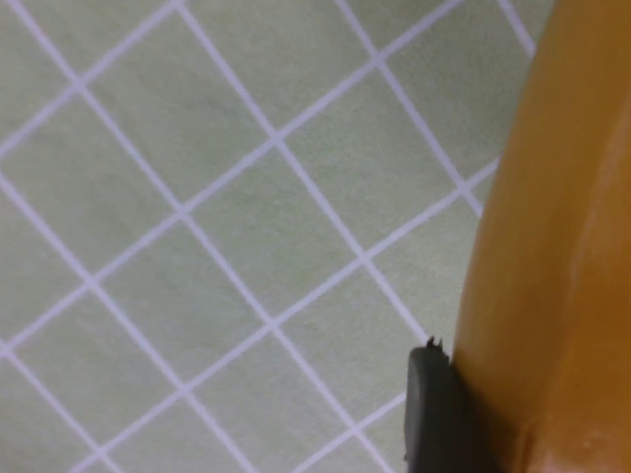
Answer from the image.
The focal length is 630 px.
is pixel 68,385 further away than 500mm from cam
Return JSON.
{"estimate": false}
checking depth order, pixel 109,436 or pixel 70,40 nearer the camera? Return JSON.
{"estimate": "pixel 70,40"}
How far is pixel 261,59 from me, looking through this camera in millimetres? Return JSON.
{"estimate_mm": 195}
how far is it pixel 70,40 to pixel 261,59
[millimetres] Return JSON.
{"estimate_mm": 58}
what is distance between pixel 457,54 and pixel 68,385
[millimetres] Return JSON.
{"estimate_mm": 171}
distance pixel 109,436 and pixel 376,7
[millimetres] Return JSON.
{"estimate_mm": 172}
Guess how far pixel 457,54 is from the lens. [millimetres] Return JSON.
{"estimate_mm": 199}
